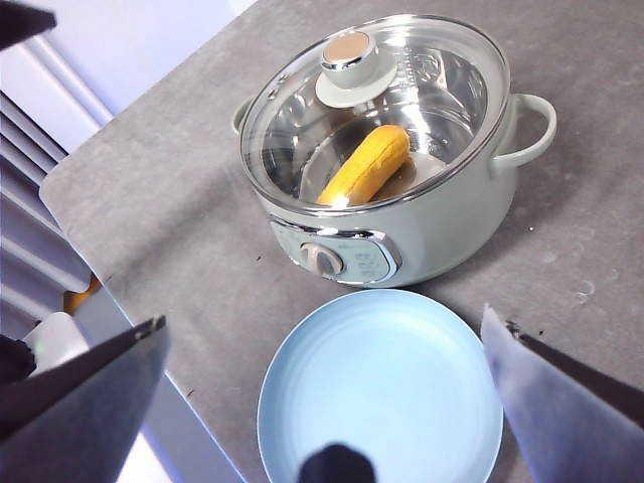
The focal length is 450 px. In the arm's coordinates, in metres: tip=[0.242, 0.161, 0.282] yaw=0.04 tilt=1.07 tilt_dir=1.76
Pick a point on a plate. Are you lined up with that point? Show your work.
Plate: at (382, 382)
Going straight down, the gripper lands: below the picture
Gap right in the picture ≈ -0.024 m
Gap up in the picture ≈ 0.088 m
Picture right, in the arm's axes = (cos(yaw), sin(yaw)) = (cos(0.04), sin(0.04)) = (0.999, 0.040)
Picture up, in the arm's axes = (-sin(yaw), cos(yaw)) = (-0.040, 0.999)
Move = gap right × picture right + gap up × picture up = -0.024 × (0.999, 0.040) + 0.088 × (-0.040, 0.999) = (-0.027, 0.087) m
Target = tip + move = (0.242, 0.161) + (-0.027, 0.087) = (0.215, 0.248) m
Distance to move = √((-0.027)² + 0.087²) = 0.091 m
Lined up (within 0.02 m)? 0.091 ≥ 0.02, so no
